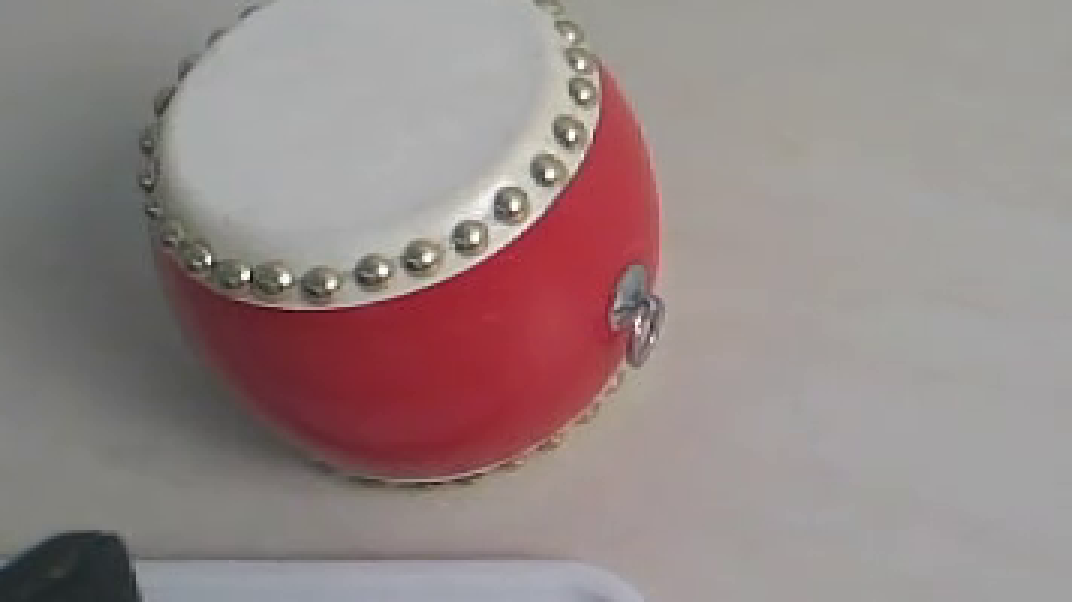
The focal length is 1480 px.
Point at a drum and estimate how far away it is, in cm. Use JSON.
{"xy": [398, 182], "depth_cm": 36.9}
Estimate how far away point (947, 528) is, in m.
0.408
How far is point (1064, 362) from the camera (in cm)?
43.8
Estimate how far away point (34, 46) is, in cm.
59.2
